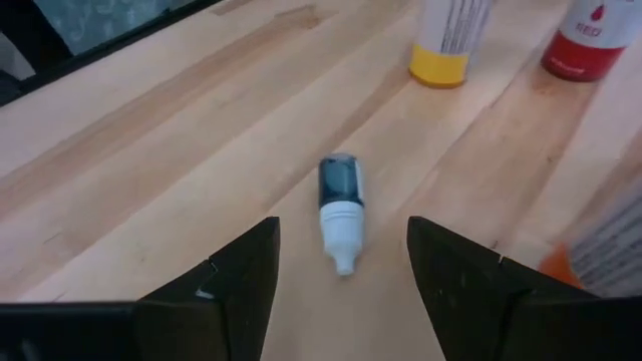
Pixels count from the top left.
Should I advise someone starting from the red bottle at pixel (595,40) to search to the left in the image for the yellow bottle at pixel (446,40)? yes
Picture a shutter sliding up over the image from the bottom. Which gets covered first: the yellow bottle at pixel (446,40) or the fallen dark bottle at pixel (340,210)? the fallen dark bottle
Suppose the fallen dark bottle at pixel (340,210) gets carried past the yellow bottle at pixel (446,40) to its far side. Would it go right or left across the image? right
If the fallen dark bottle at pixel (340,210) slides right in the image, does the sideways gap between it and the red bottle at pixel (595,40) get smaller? yes
